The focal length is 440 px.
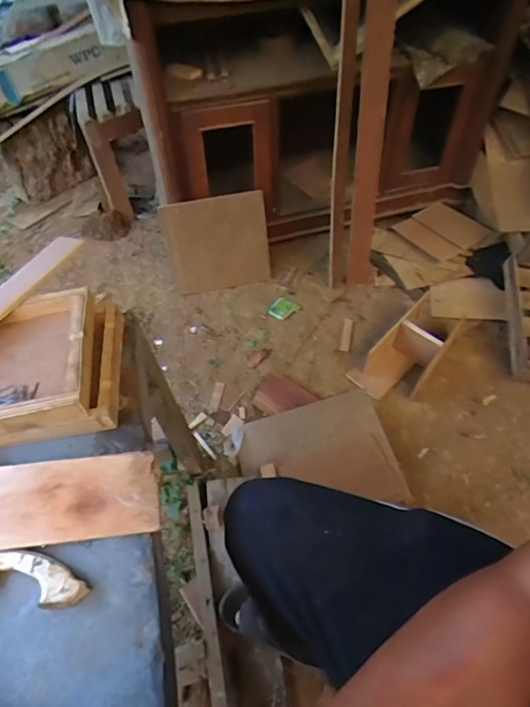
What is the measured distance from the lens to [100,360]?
67.0 cm

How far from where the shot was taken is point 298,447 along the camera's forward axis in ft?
3.914

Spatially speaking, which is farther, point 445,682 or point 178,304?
point 178,304

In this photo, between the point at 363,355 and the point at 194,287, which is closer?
the point at 363,355

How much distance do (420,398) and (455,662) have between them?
3.245ft

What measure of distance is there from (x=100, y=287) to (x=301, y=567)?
4.661 ft

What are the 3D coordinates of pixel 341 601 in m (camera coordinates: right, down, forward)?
(0.086, 0.277, 0.496)

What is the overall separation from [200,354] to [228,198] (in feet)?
1.677

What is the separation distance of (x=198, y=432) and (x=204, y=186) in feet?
2.604

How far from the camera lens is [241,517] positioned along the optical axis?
594 mm

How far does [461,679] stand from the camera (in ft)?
1.038

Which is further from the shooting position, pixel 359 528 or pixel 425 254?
pixel 425 254

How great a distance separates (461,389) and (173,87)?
124.4 centimetres

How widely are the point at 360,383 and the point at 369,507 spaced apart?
754 millimetres

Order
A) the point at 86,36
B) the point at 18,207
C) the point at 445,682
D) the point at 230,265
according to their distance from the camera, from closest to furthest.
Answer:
the point at 445,682 < the point at 230,265 < the point at 86,36 < the point at 18,207

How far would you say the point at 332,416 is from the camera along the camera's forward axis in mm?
1213

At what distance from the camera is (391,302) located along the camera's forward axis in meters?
1.534

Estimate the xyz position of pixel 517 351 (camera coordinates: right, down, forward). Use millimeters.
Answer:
(750, -6, 1317)

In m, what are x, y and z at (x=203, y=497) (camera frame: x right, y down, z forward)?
(-0.155, 0.361, 1.116)

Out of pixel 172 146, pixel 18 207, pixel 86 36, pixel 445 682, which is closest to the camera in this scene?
pixel 445 682

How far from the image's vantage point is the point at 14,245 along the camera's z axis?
1.859 m

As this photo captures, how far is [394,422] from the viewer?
121.2 centimetres

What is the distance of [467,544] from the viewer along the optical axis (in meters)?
0.497
